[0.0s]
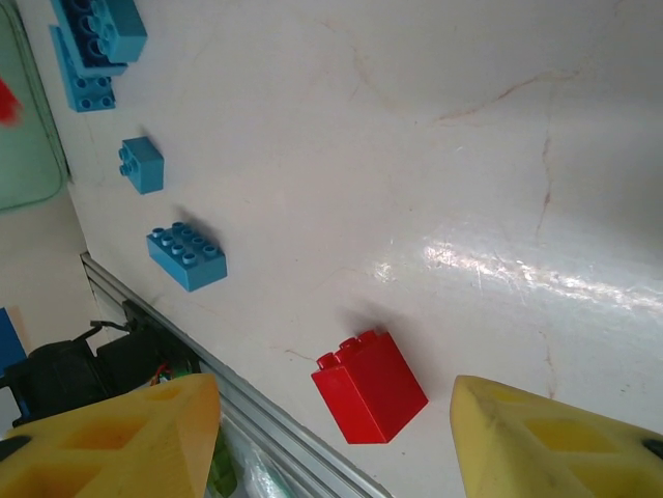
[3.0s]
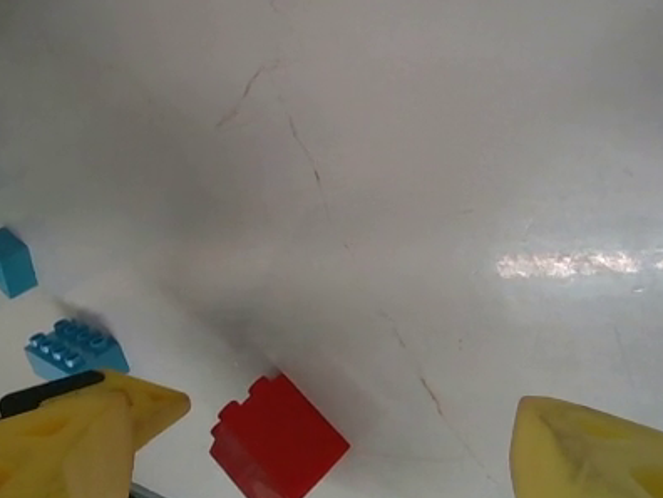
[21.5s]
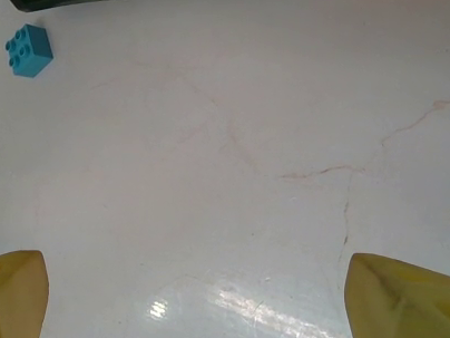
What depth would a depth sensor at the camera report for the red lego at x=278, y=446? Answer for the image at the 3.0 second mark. 23.9 cm.
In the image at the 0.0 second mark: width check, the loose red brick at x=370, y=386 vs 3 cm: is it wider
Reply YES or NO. YES.
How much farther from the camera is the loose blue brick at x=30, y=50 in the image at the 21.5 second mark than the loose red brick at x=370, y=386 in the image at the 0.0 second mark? 17.6 cm.
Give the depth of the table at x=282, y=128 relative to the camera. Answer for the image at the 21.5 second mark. 23.6 cm.
